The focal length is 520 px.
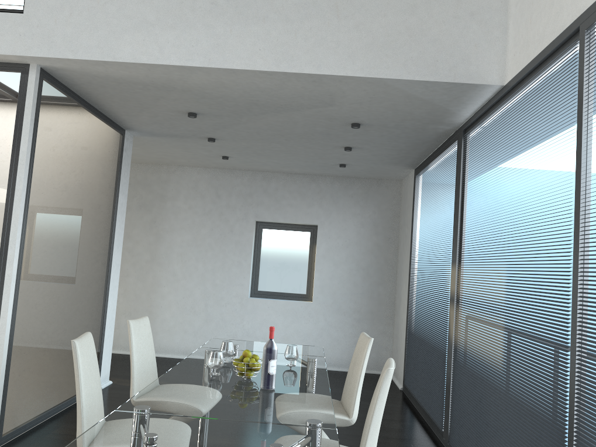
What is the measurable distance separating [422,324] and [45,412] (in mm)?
3581

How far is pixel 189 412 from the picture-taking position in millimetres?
2223

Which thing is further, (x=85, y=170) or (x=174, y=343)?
(x=174, y=343)

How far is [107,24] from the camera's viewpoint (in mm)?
3582

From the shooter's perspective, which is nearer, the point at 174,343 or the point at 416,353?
the point at 416,353

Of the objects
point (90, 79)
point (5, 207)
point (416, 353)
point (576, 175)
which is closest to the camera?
point (576, 175)

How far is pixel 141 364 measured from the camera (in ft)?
11.2

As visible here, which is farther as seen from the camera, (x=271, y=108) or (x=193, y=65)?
(x=271, y=108)

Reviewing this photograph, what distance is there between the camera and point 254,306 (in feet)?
23.8

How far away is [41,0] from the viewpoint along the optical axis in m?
3.61

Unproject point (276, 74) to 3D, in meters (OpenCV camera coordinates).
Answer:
(-0.15, -1.03, 3.58)

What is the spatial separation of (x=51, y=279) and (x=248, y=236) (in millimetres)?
3442

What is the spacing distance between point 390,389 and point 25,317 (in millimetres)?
4169

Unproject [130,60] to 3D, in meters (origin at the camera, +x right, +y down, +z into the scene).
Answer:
(-1.15, -1.12, 3.55)

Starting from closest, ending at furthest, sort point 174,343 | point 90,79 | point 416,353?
1. point 90,79
2. point 416,353
3. point 174,343

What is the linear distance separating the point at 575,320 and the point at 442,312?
2332mm

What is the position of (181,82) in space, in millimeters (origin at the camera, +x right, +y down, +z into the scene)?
(-874, -1056, 3895)

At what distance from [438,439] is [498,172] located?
2.39 meters

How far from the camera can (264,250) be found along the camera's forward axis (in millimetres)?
7544

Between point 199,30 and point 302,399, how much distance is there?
2510mm

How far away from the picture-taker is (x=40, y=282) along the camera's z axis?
3999mm

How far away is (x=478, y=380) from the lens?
11.7ft

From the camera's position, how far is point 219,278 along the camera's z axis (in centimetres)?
731
